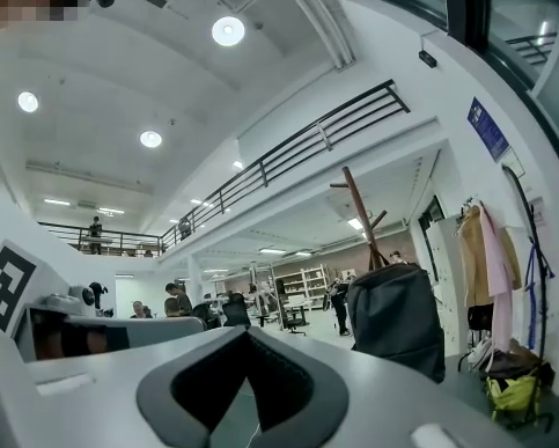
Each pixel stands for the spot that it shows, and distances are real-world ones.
Operator: Length of the straight line joining the spot at pixel x=248, y=148 and the spot at pixel x=396, y=339? Round it. Spell it out.
Robot: Four hundred thirty centimetres
Operator: Is a backpack visible? True or false?
Robot: True
